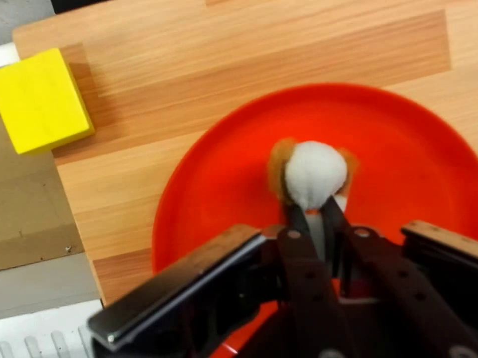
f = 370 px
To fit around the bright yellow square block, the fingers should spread 4.1 cm.
